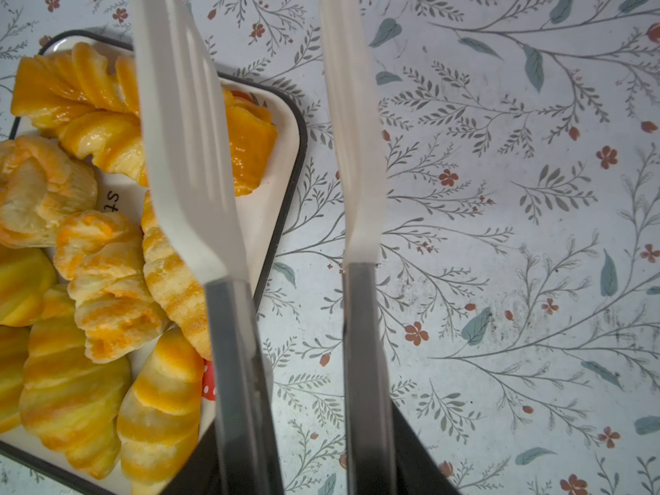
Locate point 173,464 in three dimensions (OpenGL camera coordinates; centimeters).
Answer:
(-12.1, -15.7, -20.8)

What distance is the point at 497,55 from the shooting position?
9.77 inches

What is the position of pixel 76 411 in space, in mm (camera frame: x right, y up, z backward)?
(-189, -114, -194)

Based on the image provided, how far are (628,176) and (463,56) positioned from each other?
16.3 centimetres

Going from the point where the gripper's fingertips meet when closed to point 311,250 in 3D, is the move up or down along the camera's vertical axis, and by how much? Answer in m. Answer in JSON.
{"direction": "up", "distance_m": 0.046}

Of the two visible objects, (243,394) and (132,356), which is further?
(132,356)

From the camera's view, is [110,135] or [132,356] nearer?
[110,135]

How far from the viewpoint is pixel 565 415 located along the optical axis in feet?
0.787

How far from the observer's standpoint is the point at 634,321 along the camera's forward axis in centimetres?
24.2

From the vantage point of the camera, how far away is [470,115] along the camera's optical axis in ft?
0.810

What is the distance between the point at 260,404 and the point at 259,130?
0.186 meters

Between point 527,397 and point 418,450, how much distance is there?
24.1 centimetres

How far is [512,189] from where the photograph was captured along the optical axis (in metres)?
0.245

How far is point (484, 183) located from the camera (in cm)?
24.5

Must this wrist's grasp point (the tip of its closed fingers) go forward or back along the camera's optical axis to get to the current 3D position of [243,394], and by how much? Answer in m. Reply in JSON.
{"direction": "back", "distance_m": 0.031}

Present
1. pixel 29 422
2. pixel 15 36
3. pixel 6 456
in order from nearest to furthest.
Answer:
pixel 29 422
pixel 6 456
pixel 15 36

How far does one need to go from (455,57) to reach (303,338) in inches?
10.52

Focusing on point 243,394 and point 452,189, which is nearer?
point 243,394

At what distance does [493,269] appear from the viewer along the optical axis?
243mm

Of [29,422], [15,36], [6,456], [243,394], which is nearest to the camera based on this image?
[243,394]

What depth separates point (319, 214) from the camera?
244 millimetres

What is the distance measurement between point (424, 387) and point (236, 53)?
1.067 ft

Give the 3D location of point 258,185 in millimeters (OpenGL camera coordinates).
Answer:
(-58, 47, -219)

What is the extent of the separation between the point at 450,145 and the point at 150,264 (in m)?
0.261

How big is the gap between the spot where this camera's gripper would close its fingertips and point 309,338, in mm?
149

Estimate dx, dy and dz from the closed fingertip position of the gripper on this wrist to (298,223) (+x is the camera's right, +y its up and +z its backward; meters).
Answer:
(-0.021, 0.068, -0.149)

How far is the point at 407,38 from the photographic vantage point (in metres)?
0.249
